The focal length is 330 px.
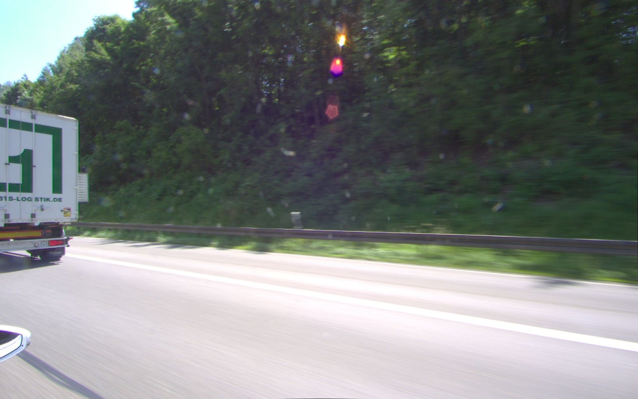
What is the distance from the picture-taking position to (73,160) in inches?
351

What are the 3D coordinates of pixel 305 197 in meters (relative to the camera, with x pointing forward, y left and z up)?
(17.23, 0.72, 0.43)

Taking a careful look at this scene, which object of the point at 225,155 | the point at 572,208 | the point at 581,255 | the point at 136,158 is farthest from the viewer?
the point at 136,158

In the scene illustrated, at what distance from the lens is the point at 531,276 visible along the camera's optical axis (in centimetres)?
729

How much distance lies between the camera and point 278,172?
856 inches

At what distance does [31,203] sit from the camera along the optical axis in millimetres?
8166

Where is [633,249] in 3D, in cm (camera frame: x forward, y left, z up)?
(688, -663, -89)

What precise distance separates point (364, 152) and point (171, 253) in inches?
497

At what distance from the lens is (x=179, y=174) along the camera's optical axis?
29.5m

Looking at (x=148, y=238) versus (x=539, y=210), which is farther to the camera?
(x=148, y=238)

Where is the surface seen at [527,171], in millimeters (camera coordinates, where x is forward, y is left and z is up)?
(12442, -7925, 1264)

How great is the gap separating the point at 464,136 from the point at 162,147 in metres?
24.3

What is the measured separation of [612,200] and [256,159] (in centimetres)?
1892

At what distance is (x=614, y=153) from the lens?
1242 centimetres

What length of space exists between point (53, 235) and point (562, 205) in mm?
14899

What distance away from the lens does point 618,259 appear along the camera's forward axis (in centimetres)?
759

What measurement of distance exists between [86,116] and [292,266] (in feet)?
23.4

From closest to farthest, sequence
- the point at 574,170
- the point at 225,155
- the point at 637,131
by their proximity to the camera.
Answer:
the point at 574,170
the point at 637,131
the point at 225,155

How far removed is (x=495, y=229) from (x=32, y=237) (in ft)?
44.0

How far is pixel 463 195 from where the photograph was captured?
13234mm

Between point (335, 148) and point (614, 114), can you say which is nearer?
point (614, 114)

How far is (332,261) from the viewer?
9.36m
